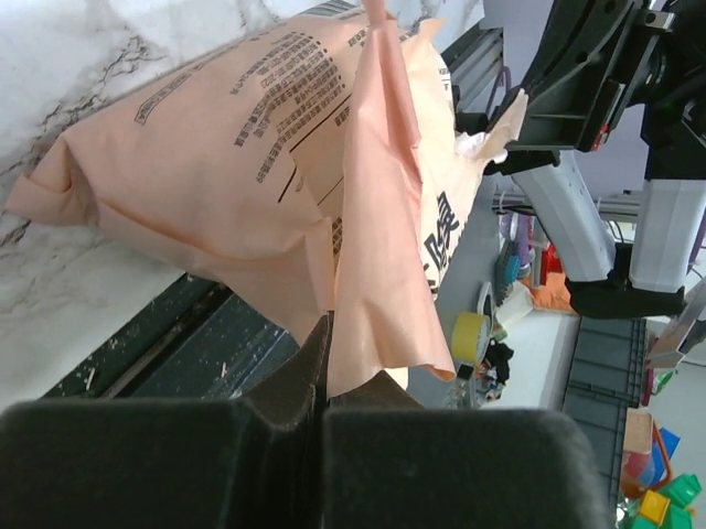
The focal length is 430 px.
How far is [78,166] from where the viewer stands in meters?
0.177

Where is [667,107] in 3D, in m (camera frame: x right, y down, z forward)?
(0.257, -0.134, 0.352)

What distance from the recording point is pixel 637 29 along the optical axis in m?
0.283

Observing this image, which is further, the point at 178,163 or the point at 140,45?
the point at 140,45

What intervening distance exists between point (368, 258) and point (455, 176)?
0.108m

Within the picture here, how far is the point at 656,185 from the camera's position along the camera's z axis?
16.00 inches

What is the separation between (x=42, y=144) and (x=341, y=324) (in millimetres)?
164

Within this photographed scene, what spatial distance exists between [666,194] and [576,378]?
90.17 inches

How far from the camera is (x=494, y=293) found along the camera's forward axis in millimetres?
975

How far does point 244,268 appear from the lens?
0.579ft

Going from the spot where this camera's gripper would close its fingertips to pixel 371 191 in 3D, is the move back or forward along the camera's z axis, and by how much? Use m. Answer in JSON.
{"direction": "back", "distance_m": 0.035}

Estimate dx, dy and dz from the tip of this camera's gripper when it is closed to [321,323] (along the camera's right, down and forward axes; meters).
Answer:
(-0.004, -0.002, -0.017)

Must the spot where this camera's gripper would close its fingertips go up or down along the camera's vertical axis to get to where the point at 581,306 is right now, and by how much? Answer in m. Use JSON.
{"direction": "down", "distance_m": 0.031}

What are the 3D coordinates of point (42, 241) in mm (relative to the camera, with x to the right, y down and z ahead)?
(-137, -12, 187)

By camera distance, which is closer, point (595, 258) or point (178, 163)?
point (178, 163)

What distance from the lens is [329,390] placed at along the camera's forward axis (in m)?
0.085

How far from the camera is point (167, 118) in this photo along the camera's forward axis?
0.170 metres

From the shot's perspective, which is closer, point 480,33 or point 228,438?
point 228,438

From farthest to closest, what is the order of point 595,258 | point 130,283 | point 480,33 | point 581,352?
point 581,352, point 480,33, point 595,258, point 130,283

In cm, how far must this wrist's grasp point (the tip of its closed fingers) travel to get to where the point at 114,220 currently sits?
10.9

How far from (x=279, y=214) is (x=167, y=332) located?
14.1 centimetres

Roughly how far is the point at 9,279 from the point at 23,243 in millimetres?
16

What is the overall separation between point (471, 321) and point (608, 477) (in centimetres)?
181.0

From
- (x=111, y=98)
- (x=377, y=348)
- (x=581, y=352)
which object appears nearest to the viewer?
(x=377, y=348)

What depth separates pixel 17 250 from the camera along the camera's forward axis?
0.179 m

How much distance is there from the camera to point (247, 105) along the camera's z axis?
16.6cm

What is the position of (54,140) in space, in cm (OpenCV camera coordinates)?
(-13.0, -5.6, 18.4)
